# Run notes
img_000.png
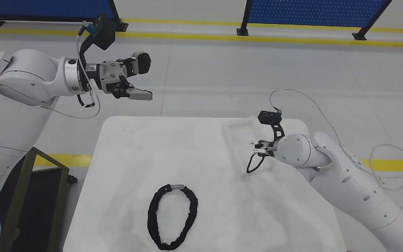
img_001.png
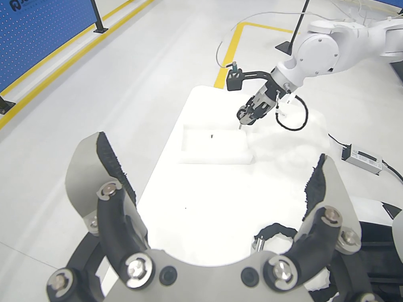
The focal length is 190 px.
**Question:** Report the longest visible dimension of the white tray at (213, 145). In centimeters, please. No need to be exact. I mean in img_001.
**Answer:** About 25 cm

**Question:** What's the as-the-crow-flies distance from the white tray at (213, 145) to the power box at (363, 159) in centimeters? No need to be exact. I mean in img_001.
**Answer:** About 135 cm

